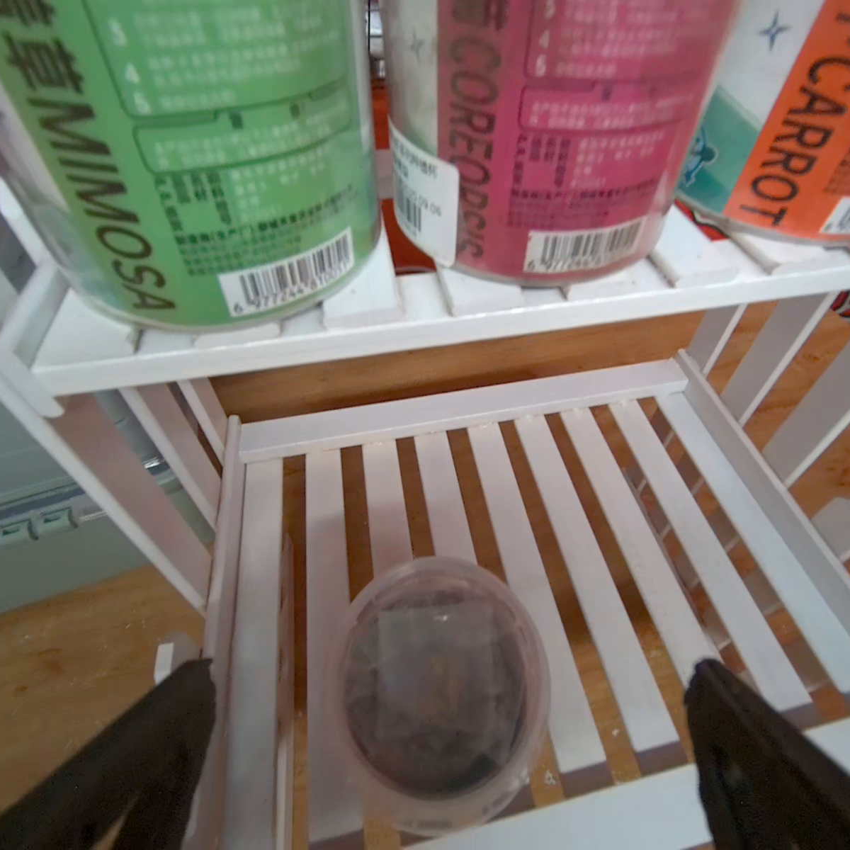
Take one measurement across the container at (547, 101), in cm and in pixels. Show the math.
Actual size ≈ 7.1 cm
Edges: (391, 142), (688, 142)
Size in pixels = 688 - 391 = 297 px
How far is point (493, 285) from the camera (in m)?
0.127
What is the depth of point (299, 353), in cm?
12.2
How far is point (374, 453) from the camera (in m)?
0.275
